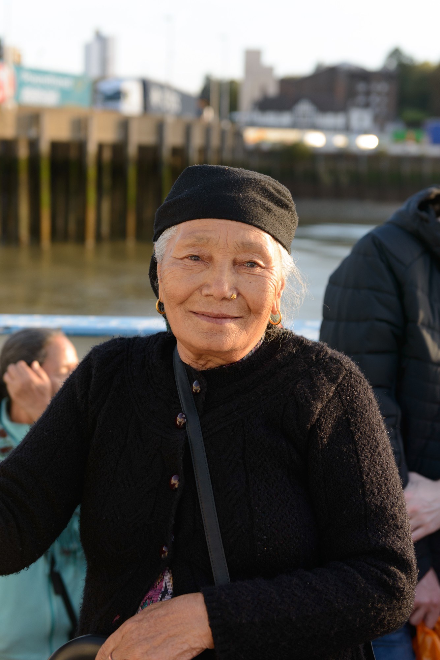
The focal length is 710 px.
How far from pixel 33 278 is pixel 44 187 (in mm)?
4945

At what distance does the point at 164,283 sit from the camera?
158 centimetres

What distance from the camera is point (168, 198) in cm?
157

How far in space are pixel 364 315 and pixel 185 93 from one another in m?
36.3

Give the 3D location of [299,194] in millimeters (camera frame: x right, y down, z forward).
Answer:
(4529, -7695, 40469)

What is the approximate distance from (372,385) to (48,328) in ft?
4.45

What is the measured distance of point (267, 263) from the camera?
155 centimetres

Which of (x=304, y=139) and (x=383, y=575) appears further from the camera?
(x=304, y=139)

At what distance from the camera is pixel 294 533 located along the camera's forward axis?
1459 millimetres

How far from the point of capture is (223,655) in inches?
51.9

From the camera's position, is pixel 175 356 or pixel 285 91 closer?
pixel 175 356

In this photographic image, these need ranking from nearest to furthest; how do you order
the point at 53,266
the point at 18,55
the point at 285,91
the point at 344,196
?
1. the point at 53,266
2. the point at 18,55
3. the point at 344,196
4. the point at 285,91

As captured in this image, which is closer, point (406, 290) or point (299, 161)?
point (406, 290)

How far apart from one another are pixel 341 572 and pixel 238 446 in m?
0.33

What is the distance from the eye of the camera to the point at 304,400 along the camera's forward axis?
150cm

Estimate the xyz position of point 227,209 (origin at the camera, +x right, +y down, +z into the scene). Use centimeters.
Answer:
(2, -25, 148)

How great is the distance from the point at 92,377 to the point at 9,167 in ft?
69.9

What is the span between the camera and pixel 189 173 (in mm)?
1571

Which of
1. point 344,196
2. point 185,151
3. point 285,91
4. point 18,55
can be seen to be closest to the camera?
point 185,151

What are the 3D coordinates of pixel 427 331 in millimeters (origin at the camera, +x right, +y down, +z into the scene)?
(608, 3, 2076)

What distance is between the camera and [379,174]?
138 feet

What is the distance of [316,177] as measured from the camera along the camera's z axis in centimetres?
4141

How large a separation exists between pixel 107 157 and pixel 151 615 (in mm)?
22605
